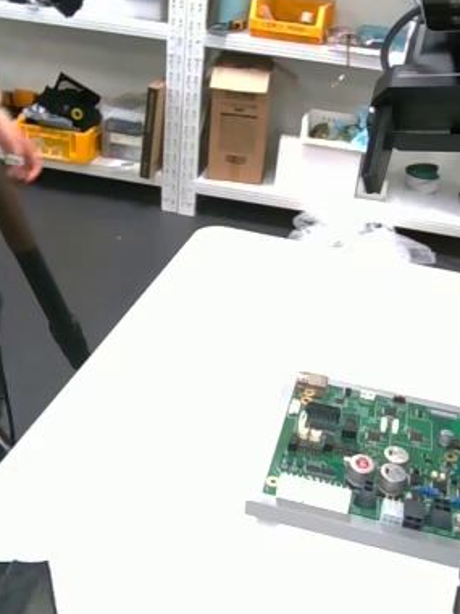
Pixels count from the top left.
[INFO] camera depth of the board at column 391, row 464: 0.46 m
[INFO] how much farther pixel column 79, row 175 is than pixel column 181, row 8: 0.75 m
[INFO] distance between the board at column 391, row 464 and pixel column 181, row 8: 2.39 m
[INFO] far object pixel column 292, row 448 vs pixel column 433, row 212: Pixel column 433, row 212
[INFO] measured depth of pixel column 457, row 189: 2.84 m
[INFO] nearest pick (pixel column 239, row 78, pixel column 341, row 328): Pixel column 341, row 328
